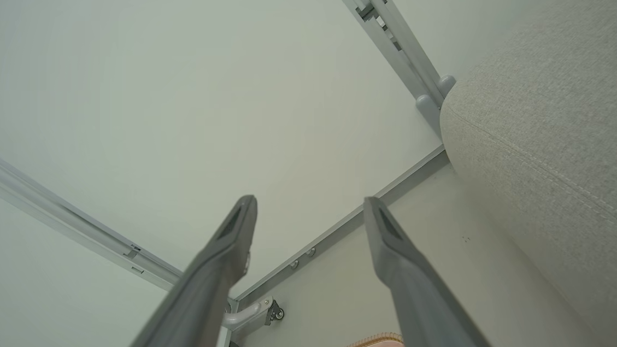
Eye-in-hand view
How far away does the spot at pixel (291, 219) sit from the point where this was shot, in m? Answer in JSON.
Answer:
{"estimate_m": 0.822}
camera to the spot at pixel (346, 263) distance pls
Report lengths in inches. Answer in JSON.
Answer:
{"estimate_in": 31.2}
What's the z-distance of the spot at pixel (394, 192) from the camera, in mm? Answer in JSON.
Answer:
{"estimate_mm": 837}
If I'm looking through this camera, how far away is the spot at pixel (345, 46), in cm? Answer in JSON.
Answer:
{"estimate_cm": 61.4}
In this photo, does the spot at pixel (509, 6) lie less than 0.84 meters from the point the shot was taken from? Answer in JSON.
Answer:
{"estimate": true}
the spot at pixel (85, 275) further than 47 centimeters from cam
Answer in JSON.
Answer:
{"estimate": true}
